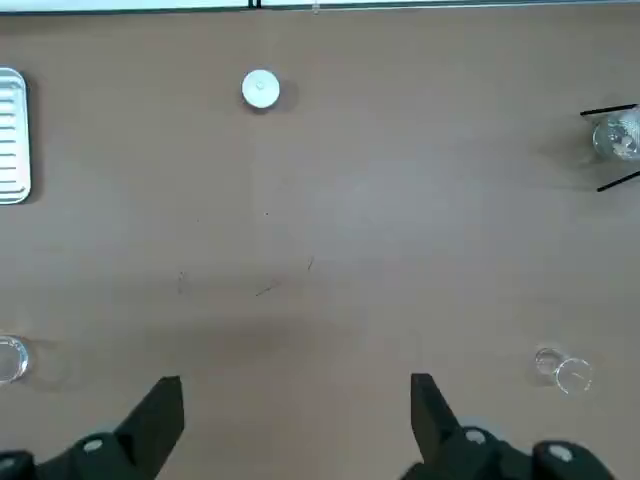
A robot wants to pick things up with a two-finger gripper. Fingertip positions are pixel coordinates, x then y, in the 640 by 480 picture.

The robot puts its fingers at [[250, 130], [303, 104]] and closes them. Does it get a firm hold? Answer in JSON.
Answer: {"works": false, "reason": "slips"}

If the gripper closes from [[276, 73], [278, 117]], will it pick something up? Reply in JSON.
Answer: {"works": true}

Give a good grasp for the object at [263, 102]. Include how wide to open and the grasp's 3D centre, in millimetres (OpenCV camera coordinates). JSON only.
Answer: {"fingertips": [[241, 105], [285, 85]], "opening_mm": 71, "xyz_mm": [-84, -212, 561]}

